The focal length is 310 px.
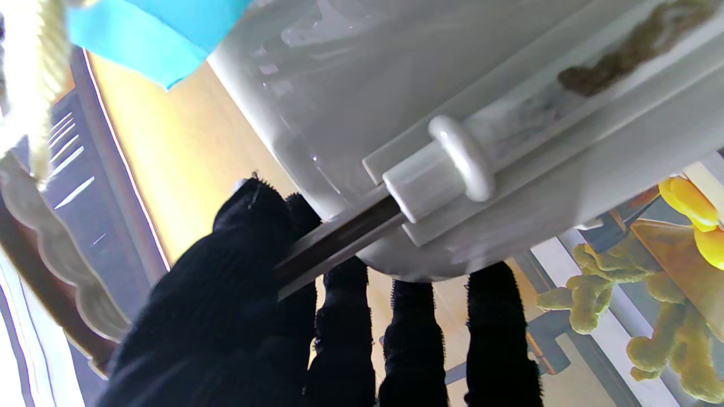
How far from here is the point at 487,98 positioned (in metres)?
0.068

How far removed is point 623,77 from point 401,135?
0.147 ft

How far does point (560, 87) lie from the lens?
6.2 cm

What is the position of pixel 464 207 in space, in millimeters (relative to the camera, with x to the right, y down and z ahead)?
(27, -3, 74)

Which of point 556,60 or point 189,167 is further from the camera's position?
point 189,167

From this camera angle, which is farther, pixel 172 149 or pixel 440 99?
pixel 172 149

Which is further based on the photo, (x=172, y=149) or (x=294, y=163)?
(x=172, y=149)

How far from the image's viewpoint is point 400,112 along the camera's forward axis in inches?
2.88

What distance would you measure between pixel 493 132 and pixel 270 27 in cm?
5.8

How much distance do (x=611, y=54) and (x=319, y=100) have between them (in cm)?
6.1

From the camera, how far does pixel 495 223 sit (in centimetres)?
7.8

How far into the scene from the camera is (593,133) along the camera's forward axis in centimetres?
6.5

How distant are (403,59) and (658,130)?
0.057 meters

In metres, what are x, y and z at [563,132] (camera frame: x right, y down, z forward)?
(0.045, -0.018, 0.065)

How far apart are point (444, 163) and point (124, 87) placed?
51.0cm

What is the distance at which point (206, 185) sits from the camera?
0.370m

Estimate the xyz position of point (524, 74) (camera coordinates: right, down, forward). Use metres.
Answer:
(0.037, -0.031, 0.065)

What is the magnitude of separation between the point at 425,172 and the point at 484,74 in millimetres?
25

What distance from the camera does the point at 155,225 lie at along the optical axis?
376 millimetres

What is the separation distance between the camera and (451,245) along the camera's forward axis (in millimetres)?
83

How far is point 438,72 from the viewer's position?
0.069 m
